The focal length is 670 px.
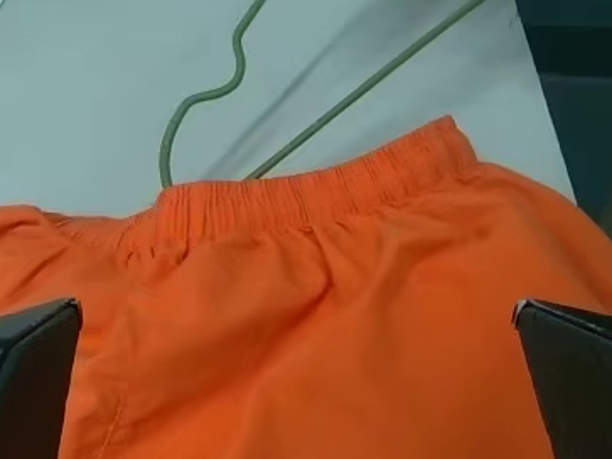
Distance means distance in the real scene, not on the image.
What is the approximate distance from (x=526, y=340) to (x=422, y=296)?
14.7 cm

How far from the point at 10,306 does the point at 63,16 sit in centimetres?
30.9

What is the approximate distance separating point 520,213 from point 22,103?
34.0 centimetres

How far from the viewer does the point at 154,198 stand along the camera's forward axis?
1.166 ft

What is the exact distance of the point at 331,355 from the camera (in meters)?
0.25

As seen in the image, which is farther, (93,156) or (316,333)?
(93,156)

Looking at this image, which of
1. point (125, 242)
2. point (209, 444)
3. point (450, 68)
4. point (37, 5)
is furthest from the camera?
point (37, 5)

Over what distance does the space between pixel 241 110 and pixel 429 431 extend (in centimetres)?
22.8

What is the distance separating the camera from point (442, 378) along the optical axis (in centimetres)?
23.7

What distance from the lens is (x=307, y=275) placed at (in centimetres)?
27.8

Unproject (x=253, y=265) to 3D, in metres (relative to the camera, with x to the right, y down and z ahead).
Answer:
(-0.023, 0.016, 0.284)

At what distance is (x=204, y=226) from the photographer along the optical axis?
12.05 inches

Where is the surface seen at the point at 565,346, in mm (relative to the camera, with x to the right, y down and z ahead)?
(36, 17, 96)

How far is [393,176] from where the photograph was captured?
0.30 m

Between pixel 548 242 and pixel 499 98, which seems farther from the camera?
pixel 499 98

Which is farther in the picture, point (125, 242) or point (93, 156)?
point (93, 156)

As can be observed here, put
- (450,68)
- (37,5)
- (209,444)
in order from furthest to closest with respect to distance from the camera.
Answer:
1. (37,5)
2. (450,68)
3. (209,444)

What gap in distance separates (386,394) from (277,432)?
0.137ft

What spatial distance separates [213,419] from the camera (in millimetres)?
241

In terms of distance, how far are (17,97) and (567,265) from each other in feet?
1.22

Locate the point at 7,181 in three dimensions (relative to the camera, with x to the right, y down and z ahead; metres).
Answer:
(-0.181, -0.030, 0.390)

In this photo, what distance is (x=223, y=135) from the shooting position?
0.38m

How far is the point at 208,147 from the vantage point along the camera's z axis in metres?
0.38
